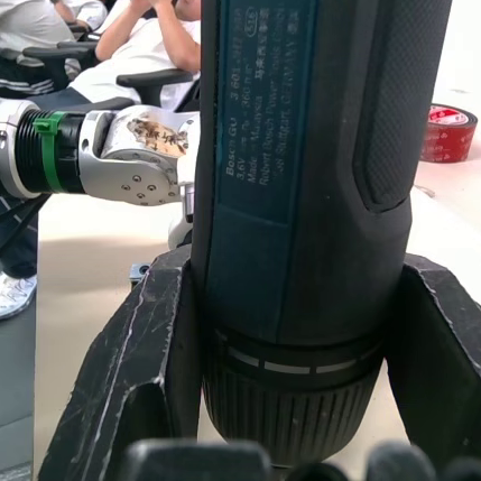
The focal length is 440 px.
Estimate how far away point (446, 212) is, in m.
0.444
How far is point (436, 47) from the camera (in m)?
0.061
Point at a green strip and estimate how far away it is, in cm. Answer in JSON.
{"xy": [47, 127], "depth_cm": 27.3}
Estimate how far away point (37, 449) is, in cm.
20.6
